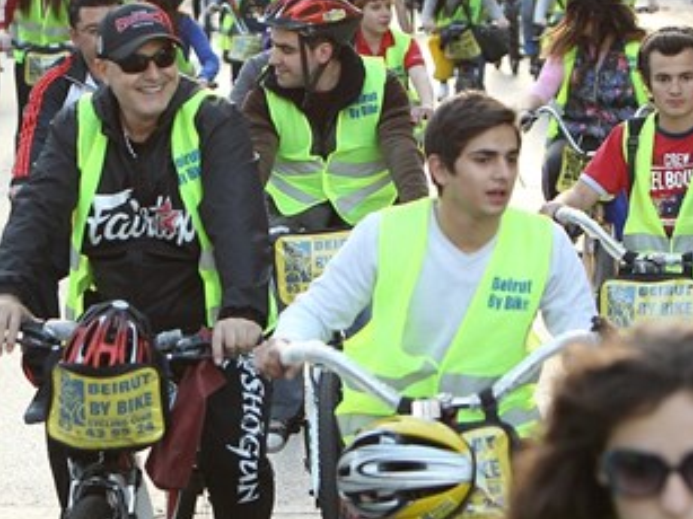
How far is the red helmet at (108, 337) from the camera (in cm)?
1148.3
